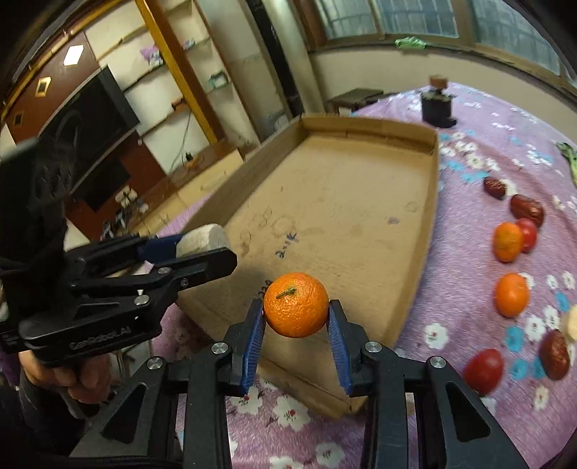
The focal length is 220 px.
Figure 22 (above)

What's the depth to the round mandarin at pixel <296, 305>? I'd estimate 10.3 cm.
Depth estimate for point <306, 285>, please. Estimated at 11.0 cm.
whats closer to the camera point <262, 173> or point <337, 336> Going with point <337, 336>.
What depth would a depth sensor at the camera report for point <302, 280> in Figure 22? Around 11.2 cm.
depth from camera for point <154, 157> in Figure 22 155.1 cm.
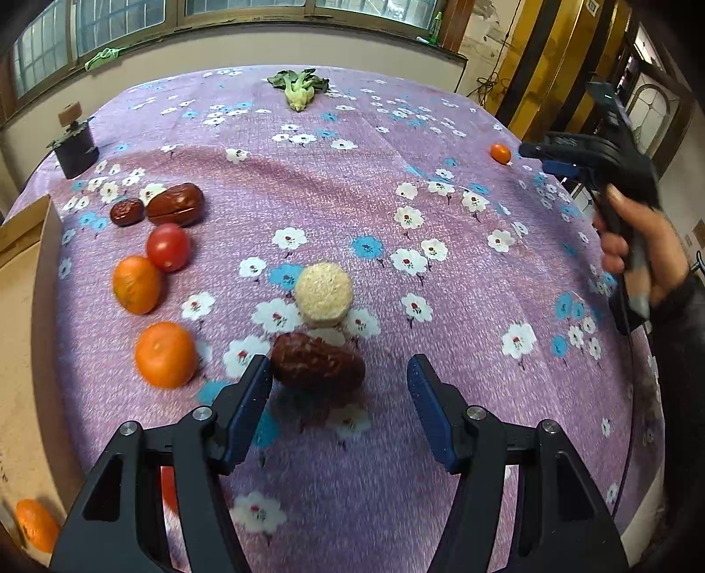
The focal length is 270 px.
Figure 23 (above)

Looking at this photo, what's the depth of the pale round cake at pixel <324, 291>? Approximately 13.5 cm.
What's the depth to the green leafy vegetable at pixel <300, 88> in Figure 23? It's 29.7 cm away.
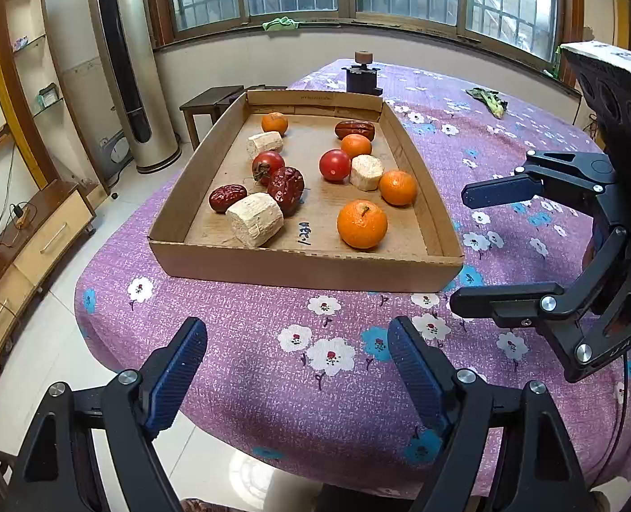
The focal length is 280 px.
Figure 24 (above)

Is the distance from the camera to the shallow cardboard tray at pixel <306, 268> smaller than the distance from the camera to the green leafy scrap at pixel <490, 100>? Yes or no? yes
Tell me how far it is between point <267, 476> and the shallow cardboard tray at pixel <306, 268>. It's about 85.0 cm.
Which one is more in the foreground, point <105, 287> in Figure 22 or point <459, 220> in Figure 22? Point <105, 287> in Figure 22 sits closer.
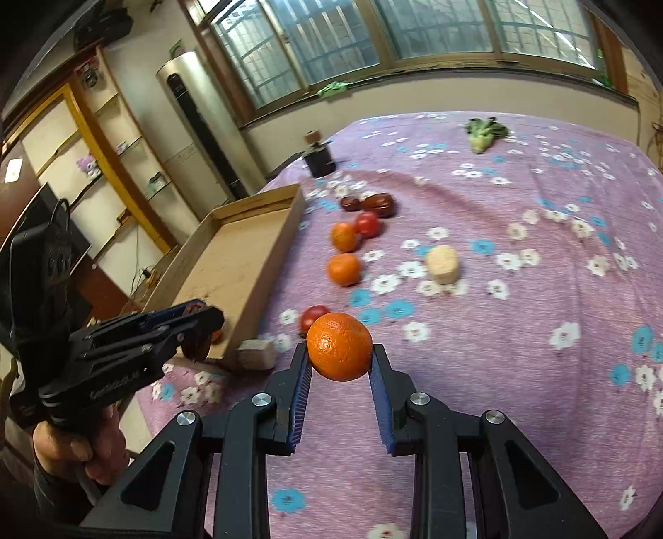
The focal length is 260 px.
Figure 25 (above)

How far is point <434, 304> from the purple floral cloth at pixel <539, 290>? About 9.6 cm apart.
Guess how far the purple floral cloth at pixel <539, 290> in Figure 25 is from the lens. It's about 16.4 cm away.
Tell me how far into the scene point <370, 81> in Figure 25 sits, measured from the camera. Estimated at 106.3 cm.
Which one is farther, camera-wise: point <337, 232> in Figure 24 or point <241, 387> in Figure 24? Point <337, 232> in Figure 24.
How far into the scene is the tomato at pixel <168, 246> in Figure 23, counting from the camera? It's about 13.5 cm away.
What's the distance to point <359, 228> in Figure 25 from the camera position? Roughly 27.9 cm from the viewpoint.
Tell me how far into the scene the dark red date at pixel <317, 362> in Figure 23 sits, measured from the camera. Its depth is about 11.5 cm.
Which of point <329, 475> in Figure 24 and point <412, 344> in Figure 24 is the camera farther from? That's point <329, 475> in Figure 24.
